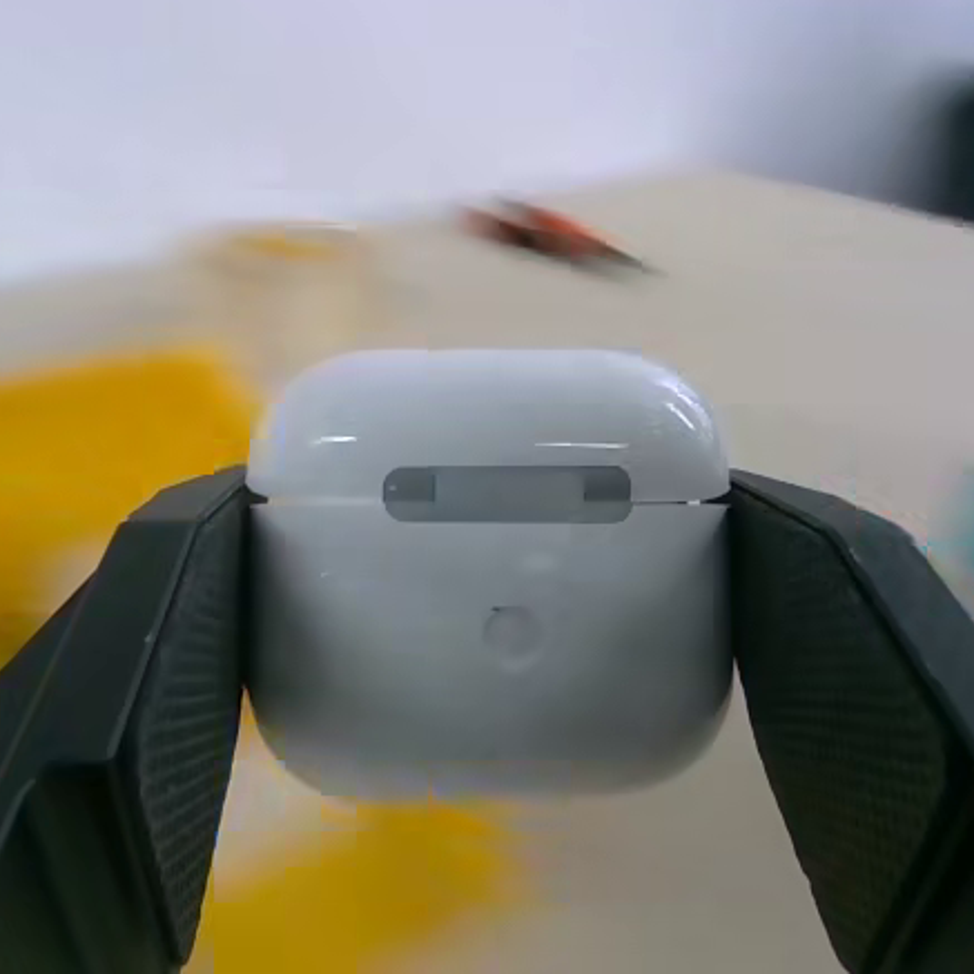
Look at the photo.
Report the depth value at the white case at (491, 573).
Approx. 8.7 centimeters.
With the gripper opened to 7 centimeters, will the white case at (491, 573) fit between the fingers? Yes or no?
Yes.
